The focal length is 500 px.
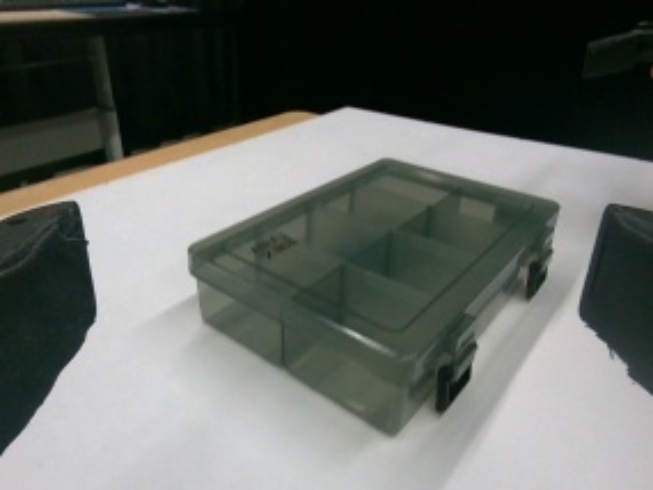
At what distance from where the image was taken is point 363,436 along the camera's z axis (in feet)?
0.697

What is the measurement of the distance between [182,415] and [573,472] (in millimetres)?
163

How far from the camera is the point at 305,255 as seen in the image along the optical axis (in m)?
0.261

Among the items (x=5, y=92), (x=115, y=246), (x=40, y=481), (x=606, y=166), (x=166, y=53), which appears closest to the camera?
(x=40, y=481)

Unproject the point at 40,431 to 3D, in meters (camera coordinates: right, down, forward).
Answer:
(-0.121, 0.079, 0.204)

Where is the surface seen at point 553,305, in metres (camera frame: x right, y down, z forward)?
(0.136, 0.037, 0.307)

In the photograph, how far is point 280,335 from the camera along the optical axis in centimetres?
23.4

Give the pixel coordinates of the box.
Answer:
(379, 275)

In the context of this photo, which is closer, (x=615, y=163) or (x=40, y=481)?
(x=40, y=481)

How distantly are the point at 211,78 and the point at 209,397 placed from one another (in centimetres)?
214.0

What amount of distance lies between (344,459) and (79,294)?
0.153 m

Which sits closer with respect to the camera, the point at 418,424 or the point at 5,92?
the point at 418,424

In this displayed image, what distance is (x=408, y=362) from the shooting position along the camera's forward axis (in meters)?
0.189

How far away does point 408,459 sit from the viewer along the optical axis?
204 mm

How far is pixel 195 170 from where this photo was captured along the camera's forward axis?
0.492m

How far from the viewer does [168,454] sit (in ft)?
0.651

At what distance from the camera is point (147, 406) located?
22.0 cm

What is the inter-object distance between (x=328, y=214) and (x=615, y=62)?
242 mm
